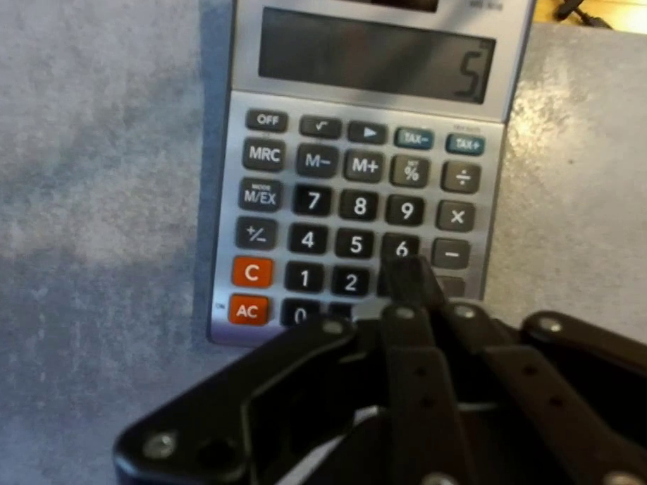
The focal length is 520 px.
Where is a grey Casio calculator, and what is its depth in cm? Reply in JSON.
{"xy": [374, 59], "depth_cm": 18.1}
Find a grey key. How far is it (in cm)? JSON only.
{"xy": [365, 161], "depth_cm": 18.6}
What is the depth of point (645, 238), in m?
0.214
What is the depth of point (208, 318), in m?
0.192
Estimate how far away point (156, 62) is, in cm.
19.4
